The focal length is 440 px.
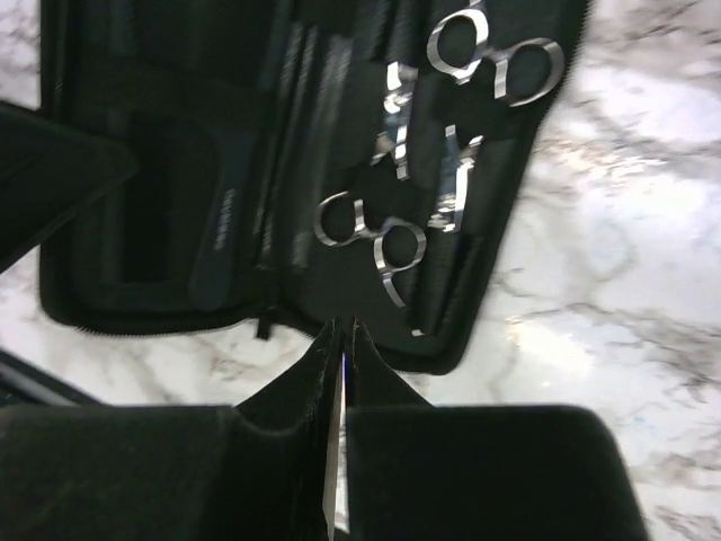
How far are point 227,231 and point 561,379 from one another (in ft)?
0.616

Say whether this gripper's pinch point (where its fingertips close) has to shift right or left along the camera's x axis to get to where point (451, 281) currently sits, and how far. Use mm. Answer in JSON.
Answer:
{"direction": "right", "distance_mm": 49}

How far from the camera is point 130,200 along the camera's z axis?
192mm

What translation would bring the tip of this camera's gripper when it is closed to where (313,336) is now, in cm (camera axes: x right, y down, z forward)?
(-2.2, 1.6, 9.7)

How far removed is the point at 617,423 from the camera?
0.229 m

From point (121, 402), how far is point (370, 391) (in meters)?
0.271

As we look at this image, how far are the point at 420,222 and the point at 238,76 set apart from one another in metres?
0.108

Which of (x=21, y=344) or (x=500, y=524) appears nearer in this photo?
(x=500, y=524)

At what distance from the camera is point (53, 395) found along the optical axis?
305 mm

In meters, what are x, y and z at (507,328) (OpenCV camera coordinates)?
(0.074, 0.029, 0.227)

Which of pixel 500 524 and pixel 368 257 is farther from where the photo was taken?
pixel 368 257

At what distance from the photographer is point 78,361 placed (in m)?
0.291

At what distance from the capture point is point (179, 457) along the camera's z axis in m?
0.032

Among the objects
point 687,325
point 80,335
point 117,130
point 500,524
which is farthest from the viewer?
point 80,335

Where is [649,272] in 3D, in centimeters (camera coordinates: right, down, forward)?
(13.5, 0.0, 20.7)

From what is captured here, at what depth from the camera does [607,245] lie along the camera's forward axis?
207mm

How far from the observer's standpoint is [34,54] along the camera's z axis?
240 mm

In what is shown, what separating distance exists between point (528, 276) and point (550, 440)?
0.198 metres

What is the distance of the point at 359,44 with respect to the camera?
0.199 metres

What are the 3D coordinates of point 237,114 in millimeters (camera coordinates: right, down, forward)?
(-59, -74, 206)

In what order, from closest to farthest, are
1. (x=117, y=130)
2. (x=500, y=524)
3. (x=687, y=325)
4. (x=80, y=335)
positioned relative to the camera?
1. (x=500, y=524)
2. (x=117, y=130)
3. (x=687, y=325)
4. (x=80, y=335)

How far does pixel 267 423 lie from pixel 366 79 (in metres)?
0.174

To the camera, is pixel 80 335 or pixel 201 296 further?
pixel 80 335

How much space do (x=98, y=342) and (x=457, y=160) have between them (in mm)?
249

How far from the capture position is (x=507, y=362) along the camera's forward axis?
0.762ft

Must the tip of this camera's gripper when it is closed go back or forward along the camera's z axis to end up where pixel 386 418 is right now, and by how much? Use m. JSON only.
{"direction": "back", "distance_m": 0.115}

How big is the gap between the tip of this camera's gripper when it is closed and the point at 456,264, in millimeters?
87
